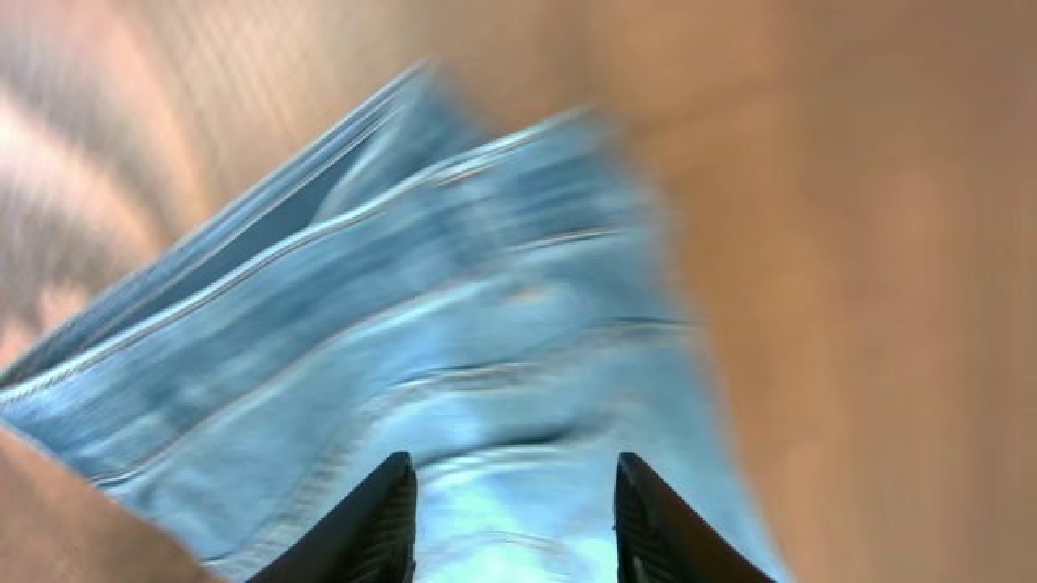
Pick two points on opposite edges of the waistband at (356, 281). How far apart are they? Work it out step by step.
Real size ~ 25.0 cm
Opposite edges: (30, 438), (615, 158)
Size in pixels = sqrt((615 - 30)**2 + (438 - 158)**2) = 649 px
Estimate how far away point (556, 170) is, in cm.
23.6
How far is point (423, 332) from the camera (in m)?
0.228
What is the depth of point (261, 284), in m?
0.198
